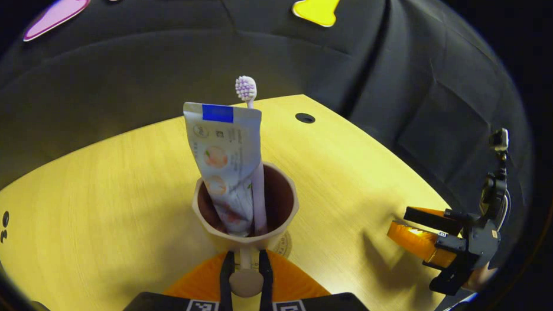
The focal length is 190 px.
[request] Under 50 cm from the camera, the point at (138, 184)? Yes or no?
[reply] Yes.
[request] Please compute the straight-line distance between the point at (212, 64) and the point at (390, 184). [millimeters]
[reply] The 3D distance between the point at (212, 64) and the point at (390, 184) comes to 443 mm.
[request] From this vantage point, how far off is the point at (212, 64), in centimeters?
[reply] From the lens, the point at (212, 64) is about 31 cm away.
